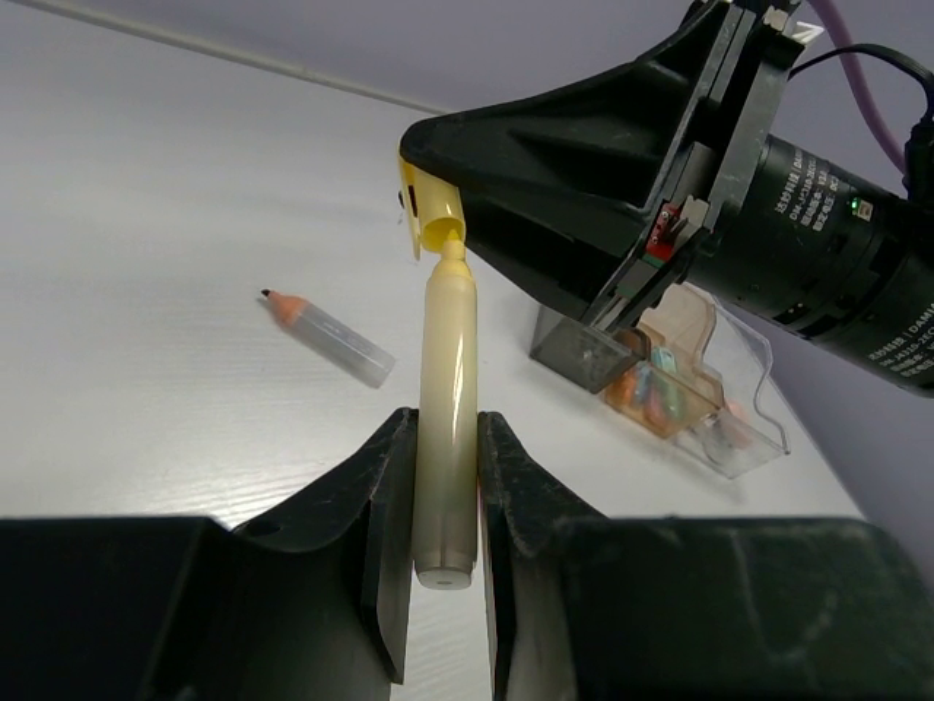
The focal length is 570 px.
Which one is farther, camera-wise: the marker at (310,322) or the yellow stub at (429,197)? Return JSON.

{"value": "marker"}

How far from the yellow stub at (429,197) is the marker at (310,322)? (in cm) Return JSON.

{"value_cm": 23.5}

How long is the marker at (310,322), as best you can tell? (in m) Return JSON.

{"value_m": 0.103}

